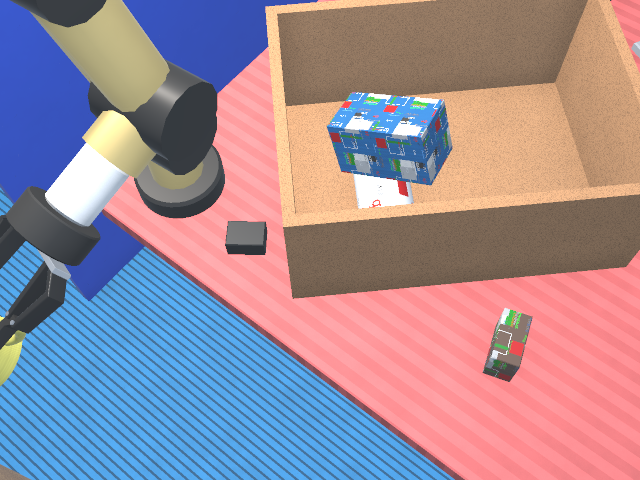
In the real world, the longest dimension of the box @ <391, 137> is about 137 millimeters.
To grasp the block @ <246, 238>, the gripper must open about 48 millimeters.
A grasp on the box @ <391, 137> requires a jaw opening of about 92 millimeters.
Measured in 3D, the distance from the block @ <246, 238> to the box @ <391, 137> is 217 millimeters.
From where the picture was taken, the box @ <391, 137> is about 758 millimeters away.
